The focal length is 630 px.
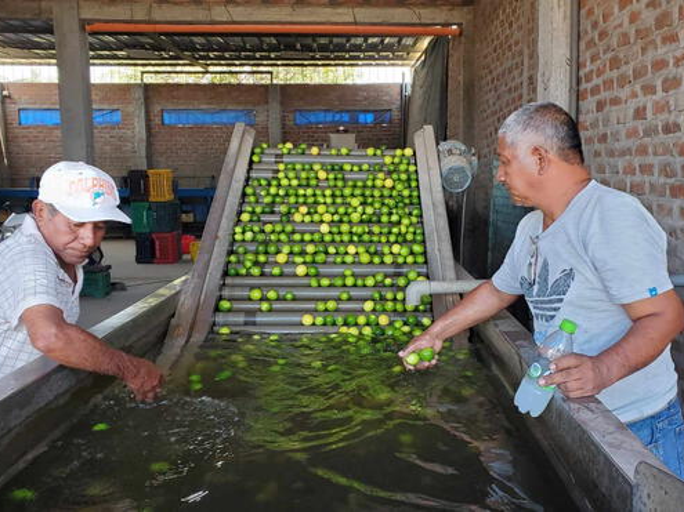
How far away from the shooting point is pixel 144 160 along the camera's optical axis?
18.5 m

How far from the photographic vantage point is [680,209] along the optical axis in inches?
126

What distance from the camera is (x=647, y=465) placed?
157cm

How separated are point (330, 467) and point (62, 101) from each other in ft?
33.0

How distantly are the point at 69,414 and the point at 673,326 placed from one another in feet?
8.24

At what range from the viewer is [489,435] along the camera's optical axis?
2.76m

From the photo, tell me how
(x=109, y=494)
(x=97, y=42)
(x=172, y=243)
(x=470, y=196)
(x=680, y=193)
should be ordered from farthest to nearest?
(x=97, y=42), (x=172, y=243), (x=470, y=196), (x=680, y=193), (x=109, y=494)

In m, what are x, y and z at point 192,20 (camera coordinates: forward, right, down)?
(10.62, -2.49, -3.95)

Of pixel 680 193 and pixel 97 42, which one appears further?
pixel 97 42

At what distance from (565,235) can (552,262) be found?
0.13 meters

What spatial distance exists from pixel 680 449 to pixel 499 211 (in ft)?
16.8

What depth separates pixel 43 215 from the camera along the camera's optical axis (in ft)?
8.60

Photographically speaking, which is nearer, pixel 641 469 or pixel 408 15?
pixel 641 469

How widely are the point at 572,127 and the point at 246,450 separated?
183cm

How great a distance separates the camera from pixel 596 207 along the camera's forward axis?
200 cm

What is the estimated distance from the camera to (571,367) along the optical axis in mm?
1830

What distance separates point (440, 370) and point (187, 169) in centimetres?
1608

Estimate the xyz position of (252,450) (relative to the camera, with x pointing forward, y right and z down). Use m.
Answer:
(2.69, -0.38, 0.83)

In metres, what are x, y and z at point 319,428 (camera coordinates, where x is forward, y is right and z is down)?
(2.93, -0.10, 0.80)

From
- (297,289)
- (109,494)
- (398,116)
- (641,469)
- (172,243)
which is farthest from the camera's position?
(398,116)

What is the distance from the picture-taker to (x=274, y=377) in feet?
12.1

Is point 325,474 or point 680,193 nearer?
point 325,474

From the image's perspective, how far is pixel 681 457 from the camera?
224cm
